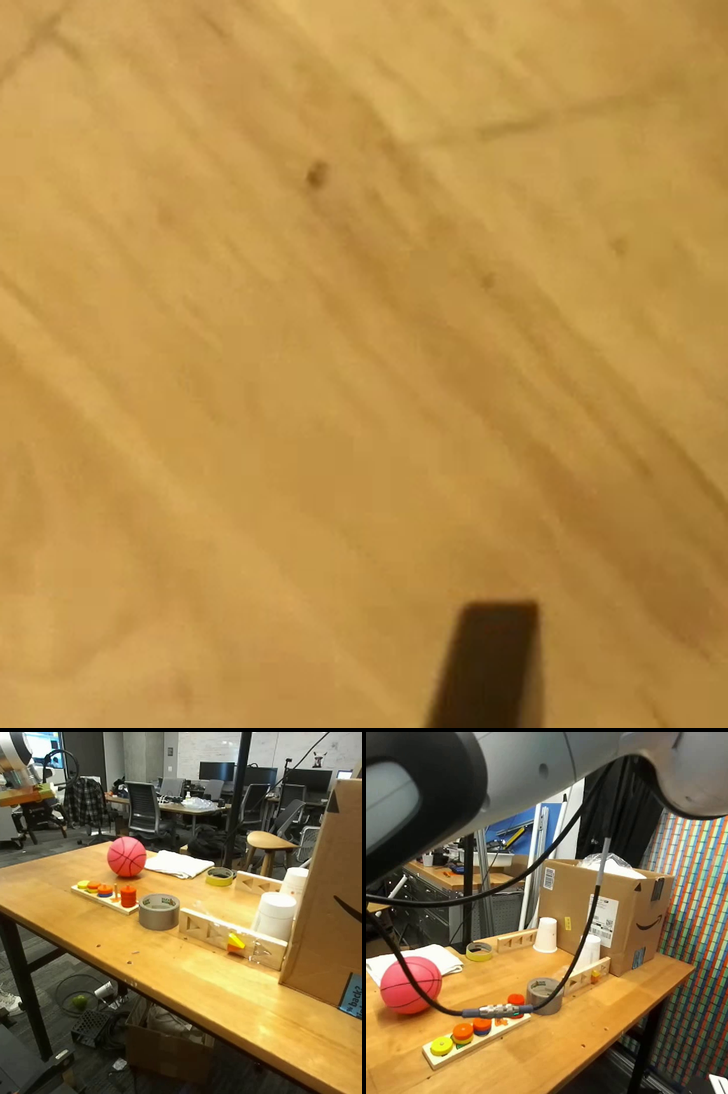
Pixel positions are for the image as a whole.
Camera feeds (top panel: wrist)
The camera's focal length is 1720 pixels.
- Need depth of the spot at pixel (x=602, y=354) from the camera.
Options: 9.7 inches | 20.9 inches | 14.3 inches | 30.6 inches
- 9.7 inches
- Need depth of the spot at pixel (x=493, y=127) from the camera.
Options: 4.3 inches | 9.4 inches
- 9.4 inches
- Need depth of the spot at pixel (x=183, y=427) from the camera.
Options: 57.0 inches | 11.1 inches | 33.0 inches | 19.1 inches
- 11.1 inches
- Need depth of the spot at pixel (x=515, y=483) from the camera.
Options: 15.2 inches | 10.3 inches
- 10.3 inches
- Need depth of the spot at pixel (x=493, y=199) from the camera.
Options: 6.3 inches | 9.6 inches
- 9.6 inches
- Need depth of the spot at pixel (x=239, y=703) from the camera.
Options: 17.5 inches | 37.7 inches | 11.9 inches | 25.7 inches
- 11.9 inches
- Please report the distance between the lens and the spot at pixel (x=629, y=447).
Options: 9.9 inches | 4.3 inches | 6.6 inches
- 9.9 inches
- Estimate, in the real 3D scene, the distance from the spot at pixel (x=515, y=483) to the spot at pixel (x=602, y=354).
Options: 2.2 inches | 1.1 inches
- 1.1 inches
